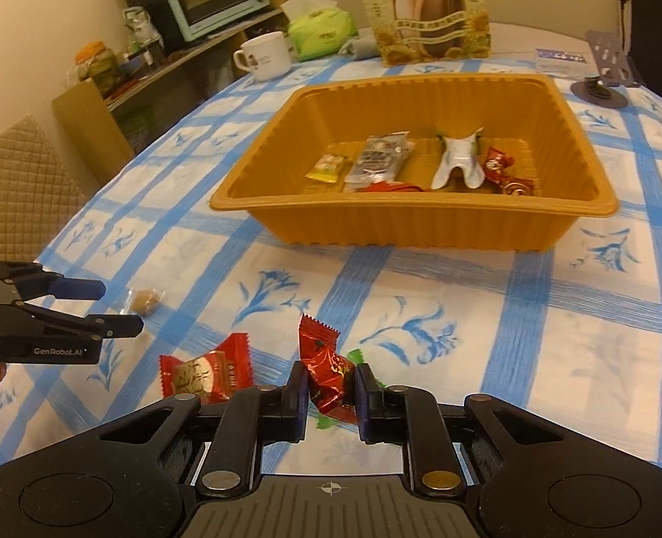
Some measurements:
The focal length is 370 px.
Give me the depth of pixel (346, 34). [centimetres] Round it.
Maybe 66 cm.
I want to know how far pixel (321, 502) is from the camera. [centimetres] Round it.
About 5 cm.
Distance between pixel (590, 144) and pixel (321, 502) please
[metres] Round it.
My estimate is 0.27 m.
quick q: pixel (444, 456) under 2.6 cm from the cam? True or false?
False
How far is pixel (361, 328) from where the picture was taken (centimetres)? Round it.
Roughly 24 cm from the viewpoint.
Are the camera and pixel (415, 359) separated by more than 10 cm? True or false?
True
